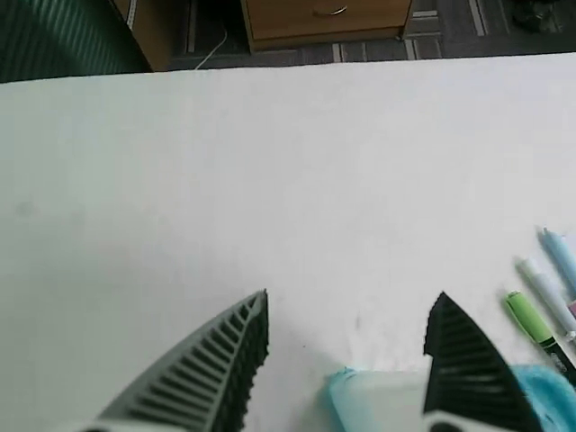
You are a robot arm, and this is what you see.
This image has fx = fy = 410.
**Question:** What depth would a depth sensor at the camera report for the bare tabletop located at (271, 162)? Answer in meters. Tell me briefly.
**Answer:** Depth: 0.341 m.

**Question:** which one closer to camera, point (317, 18) or the pens located at (530, 322)? Tell me briefly.
**Answer:** Should be the pens located at (530, 322).

**Question:** Which is nearer to us in this shot, point (308, 46) or point (114, 160)? Answer in a sentence.
**Answer:** I'd say point (114, 160).

**Question:** What's the distance from my viewpoint to point (423, 311)? Answer in meters. Tell me briefly.
**Answer:** Approximately 0.316 m.

**Question:** So how far away from us is point (457, 121) in this picture? Answer in meters. Answer in a sentence.
**Answer:** Point (457, 121) sits about 0.345 m away.

**Question:** Find the depth of point (122, 312). Answer in meters. Answer in a sentence.
**Answer:** I'd say 0.320 m.

**Question:** Please report the distance between the lens and point (383, 67). Answer in meters. Tell me briefly.
**Answer:** About 0.355 m from the camera.

**Question:** what's the real distance the pens located at (530, 322) to point (423, 311)
Answer in meters. Tell me briefly.
**Answer:** Best guess: 0.079 m.

